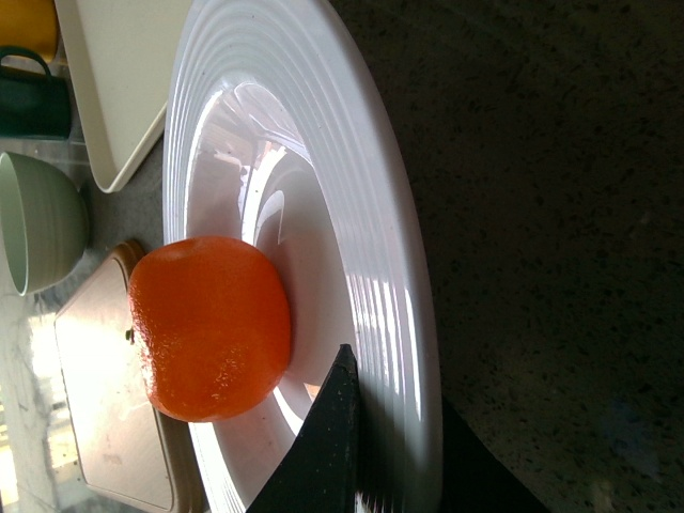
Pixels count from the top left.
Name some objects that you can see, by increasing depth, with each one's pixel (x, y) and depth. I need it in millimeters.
1. orange fruit: [211, 314]; 142 mm
2. brown cutting board: [137, 455]; 322 mm
3. light green bowl: [44, 221]; 380 mm
4. dark green mug: [32, 106]; 421 mm

